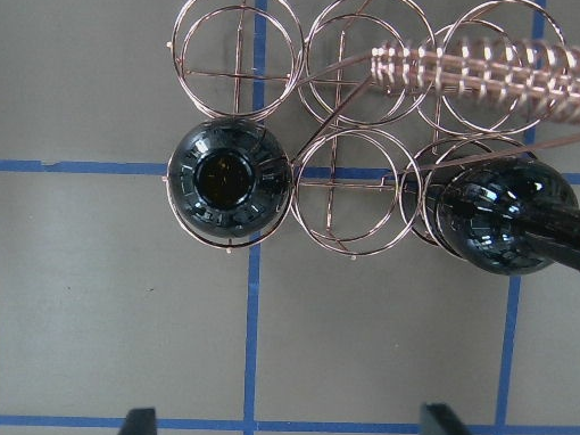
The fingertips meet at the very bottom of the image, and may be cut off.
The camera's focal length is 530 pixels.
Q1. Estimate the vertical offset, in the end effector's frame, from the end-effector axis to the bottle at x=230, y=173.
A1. Up 0.08 m

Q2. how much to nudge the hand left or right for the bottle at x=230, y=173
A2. Left 0.02 m

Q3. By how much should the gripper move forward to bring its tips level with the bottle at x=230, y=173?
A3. Approximately 0.06 m

